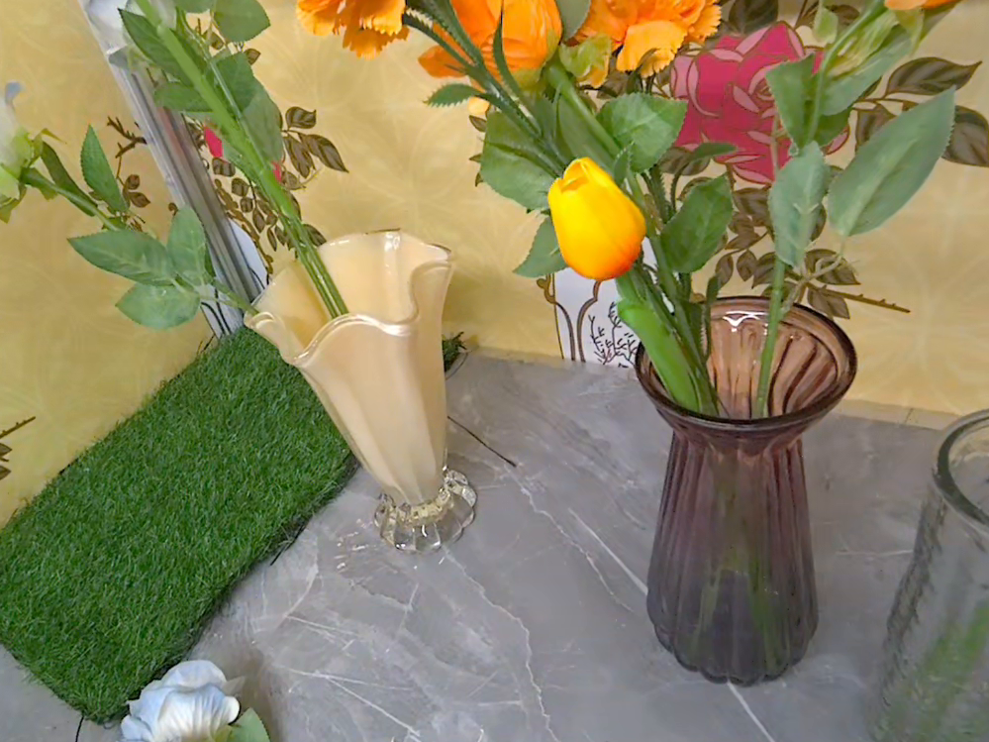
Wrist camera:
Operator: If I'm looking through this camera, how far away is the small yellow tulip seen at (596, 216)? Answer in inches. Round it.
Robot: 10in.
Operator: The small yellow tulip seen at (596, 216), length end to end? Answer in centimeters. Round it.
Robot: 4cm.
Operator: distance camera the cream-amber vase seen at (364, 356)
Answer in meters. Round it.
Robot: 0.43m.
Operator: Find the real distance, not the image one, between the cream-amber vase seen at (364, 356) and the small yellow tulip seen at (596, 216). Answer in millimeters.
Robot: 201mm.
